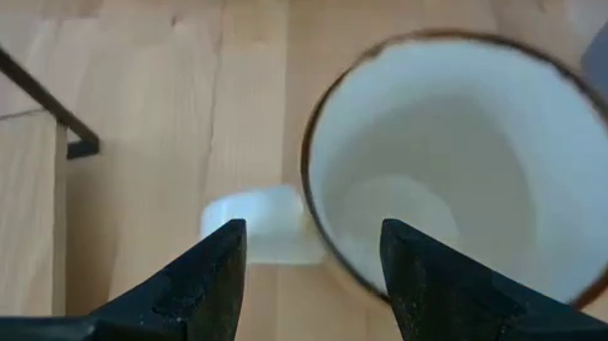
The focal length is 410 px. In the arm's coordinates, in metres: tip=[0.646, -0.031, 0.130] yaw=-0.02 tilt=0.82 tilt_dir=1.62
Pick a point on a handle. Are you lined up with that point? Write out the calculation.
Handle: at (280, 227)
Where the gripper would land if lowered straight down: (312, 236)
Error right in the picture ~ -0.010 m
Error up in the picture ~ 0.008 m
Picture right, in the arm's axes = (cos(yaw), sin(yaw)) = (cos(-0.02), sin(-0.02)) = (1.000, -0.020)
Picture up, in the arm's axes = (-sin(yaw), cos(yaw)) = (0.020, 1.000)
Move = error right * picture right + error up * picture up = -0.010 * (1.000, -0.020) + 0.008 * (0.020, 1.000) = (-0.010, 0.008) m
New position = tip + move = (0.646, -0.031) + (-0.010, 0.008) = (0.636, -0.023) m
Distance to move = sqrt((-0.010)**2 + 0.008**2) = 0.013 m
Lined up (within 0.02 m)? 0.013 < 0.02, so yes
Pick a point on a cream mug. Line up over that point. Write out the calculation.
Cream mug: at (509, 151)
Where the gripper would land if lowered straight down: (312, 236)
Error right in the picture ~ 0.079 m
Error up in the picture ~ 0.043 m
Picture right, in the arm's axes = (cos(yaw), sin(yaw)) = (cos(-0.02), sin(-0.02)) = (1.000, -0.020)
Picture up, in the arm's axes = (-sin(yaw), cos(yaw)) = (0.020, 1.000)
Move = error right * picture right + error up * picture up = 0.079 * (1.000, -0.020) + 0.043 * (0.020, 1.000) = (0.080, 0.041) m
New position = tip + move = (0.646, -0.031) + (0.080, 0.041) = (0.726, 0.010) m
Distance to move = sqrt(0.080**2 + 0.041**2) = 0.090 m
Lined up already (within 0.02 m)? 0.090 >= 0.02, so no
